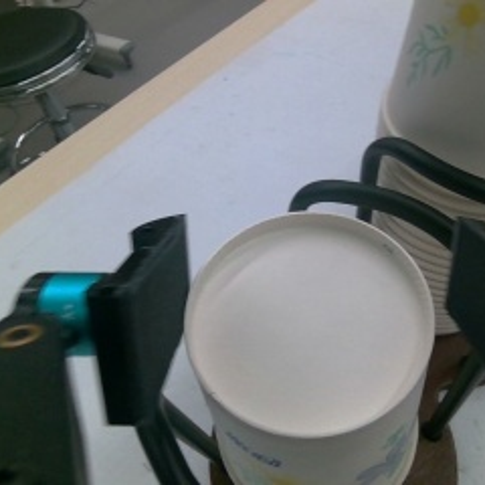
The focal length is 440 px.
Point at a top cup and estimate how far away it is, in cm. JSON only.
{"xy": [310, 324], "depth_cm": 9.9}
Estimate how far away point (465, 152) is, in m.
0.125
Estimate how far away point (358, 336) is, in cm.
9.7
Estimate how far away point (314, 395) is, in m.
0.090
